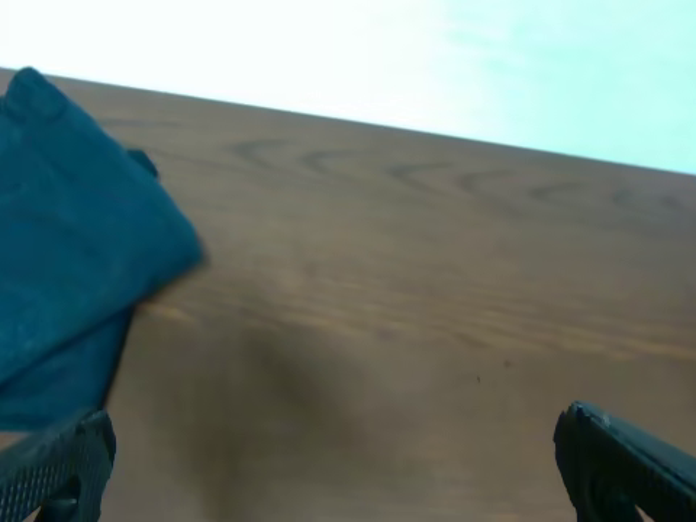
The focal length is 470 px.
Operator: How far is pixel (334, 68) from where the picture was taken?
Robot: approximately 60.1 centimetres
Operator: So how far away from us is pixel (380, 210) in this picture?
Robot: approximately 55.6 centimetres
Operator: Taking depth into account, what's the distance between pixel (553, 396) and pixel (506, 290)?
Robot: approximately 12.2 centimetres
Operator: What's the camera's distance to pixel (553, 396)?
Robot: approximately 44.2 centimetres
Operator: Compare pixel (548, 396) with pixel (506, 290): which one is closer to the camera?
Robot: pixel (548, 396)
